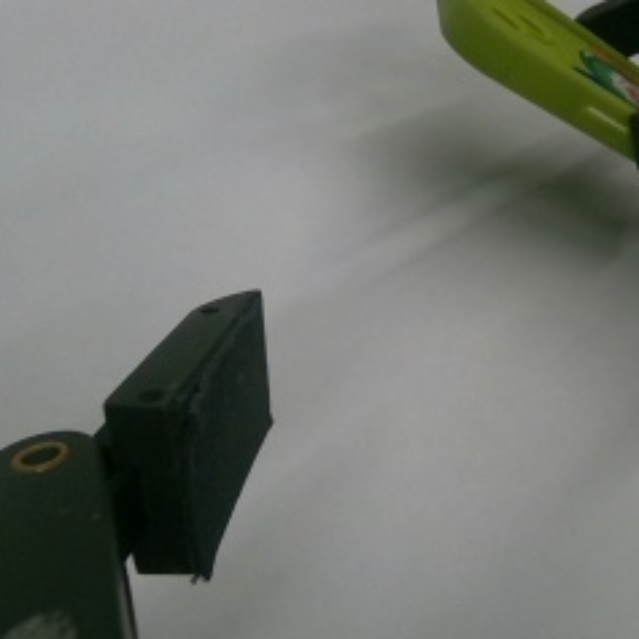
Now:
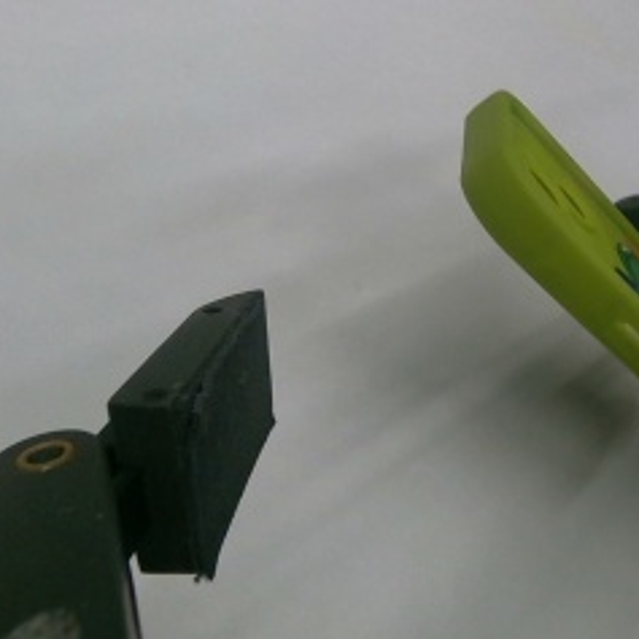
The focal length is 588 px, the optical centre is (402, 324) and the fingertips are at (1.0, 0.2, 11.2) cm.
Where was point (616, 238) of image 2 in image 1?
[577, 46]
